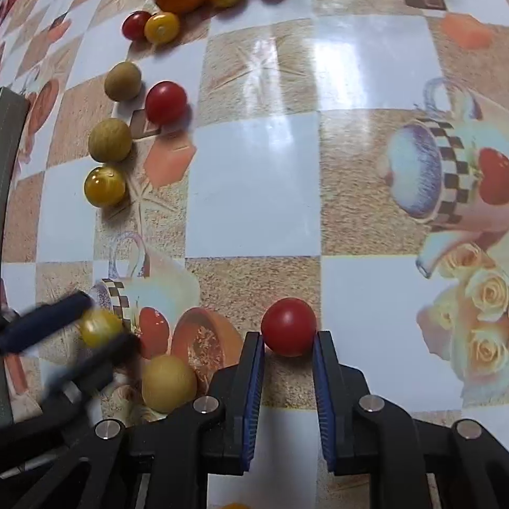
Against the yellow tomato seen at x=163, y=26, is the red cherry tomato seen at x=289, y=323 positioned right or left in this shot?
right
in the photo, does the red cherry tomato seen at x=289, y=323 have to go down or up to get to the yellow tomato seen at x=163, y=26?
up
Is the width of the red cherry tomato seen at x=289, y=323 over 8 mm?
Yep
